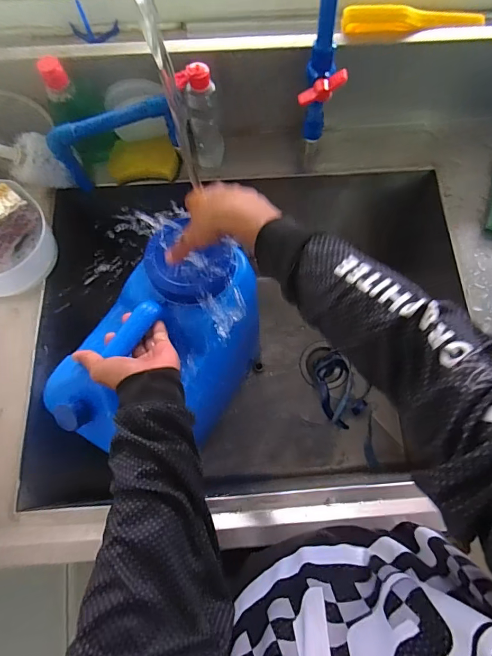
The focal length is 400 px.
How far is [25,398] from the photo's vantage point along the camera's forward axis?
0.546 meters

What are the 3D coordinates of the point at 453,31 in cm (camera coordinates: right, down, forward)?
(28.5, -40.6, 52.2)

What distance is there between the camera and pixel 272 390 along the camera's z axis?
913mm

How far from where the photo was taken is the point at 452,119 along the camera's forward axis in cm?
62.1

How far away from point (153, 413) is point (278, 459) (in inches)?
21.57

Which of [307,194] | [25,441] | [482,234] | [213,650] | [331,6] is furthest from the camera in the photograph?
[307,194]

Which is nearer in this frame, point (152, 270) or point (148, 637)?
point (148, 637)

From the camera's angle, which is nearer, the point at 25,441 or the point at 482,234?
the point at 25,441

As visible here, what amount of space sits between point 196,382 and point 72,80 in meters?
0.434

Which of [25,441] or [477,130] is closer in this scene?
[25,441]

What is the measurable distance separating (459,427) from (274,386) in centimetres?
70.0

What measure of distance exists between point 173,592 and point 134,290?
371mm

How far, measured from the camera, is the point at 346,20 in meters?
0.505

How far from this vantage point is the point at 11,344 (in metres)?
0.573

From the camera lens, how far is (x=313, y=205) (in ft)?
3.343

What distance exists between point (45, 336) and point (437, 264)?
0.596 metres

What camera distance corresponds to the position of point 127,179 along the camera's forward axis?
636 mm

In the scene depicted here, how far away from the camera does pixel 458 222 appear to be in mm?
592

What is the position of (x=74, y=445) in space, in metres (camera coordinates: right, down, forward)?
(-0.224, 0.155, 0.557)

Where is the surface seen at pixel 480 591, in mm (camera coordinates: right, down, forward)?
(147, 164, 250)

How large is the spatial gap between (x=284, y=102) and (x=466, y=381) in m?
0.533

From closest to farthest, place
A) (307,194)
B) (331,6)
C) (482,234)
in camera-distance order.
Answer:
(331,6) < (482,234) < (307,194)

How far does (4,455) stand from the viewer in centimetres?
52.6
